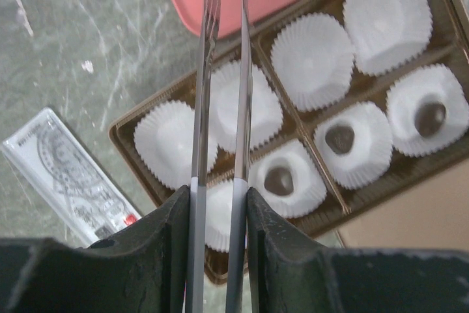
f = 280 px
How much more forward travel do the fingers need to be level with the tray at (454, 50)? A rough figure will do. approx. 15 cm
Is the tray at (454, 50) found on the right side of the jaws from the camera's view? yes
